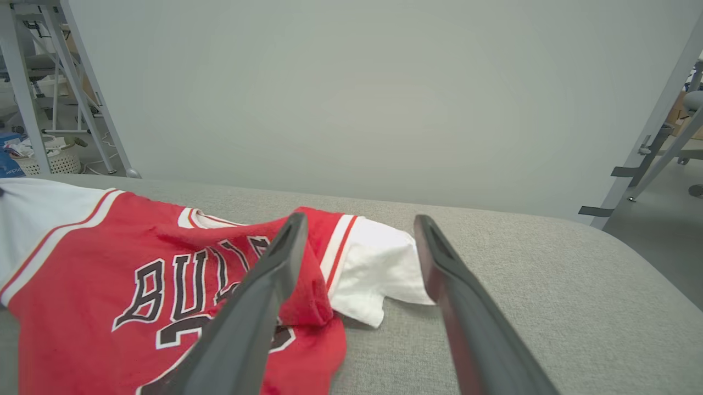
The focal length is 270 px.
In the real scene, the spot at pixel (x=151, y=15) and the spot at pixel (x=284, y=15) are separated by 11.7 inches, point to point.
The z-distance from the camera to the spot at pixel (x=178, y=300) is 8.5 inches.
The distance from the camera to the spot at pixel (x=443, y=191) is 23.3 inches.
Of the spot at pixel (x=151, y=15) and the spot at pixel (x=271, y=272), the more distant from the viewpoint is the spot at pixel (x=151, y=15).
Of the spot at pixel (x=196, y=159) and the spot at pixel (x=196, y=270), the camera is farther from the spot at pixel (x=196, y=159).
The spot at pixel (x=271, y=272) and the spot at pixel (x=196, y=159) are 28.7 inches apart.
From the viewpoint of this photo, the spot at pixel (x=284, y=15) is 19.1 inches away.
